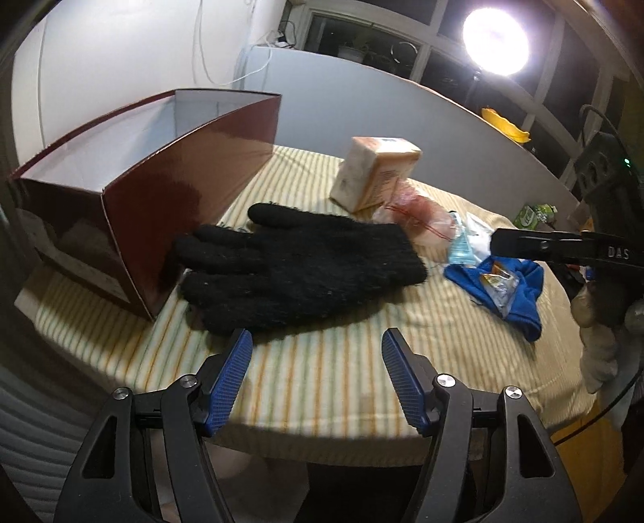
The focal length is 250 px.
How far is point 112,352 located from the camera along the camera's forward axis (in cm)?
11.5

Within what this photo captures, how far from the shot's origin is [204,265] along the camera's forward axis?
15.6 centimetres

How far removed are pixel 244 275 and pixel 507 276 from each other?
27.9 centimetres

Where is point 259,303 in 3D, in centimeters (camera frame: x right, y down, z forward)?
(-3.7, 2.3, 15.2)

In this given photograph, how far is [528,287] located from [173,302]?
40.4 cm

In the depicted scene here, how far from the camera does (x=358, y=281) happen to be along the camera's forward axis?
0.580 feet

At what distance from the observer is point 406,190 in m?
0.243

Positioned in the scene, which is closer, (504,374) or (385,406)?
(385,406)

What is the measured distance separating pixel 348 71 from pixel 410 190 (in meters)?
0.538

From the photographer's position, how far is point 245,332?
0.369 ft

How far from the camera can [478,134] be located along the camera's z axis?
592mm

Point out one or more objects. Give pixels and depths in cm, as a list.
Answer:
- black knit glove [298, 274]: 17.7 cm
- snack wrapper [497, 282]: 22.5 cm
- striped tablecloth [330, 378]: 14.6 cm
- dark red open box [169, 189]: 12.5 cm

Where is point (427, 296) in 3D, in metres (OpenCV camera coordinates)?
(0.102, 0.028, 0.215)

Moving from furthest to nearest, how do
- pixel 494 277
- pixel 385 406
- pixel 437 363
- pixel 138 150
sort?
pixel 138 150 → pixel 494 277 → pixel 437 363 → pixel 385 406

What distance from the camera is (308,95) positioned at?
0.585 m

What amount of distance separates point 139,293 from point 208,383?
0.278ft

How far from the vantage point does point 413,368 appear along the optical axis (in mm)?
81

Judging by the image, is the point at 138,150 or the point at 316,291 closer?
the point at 316,291
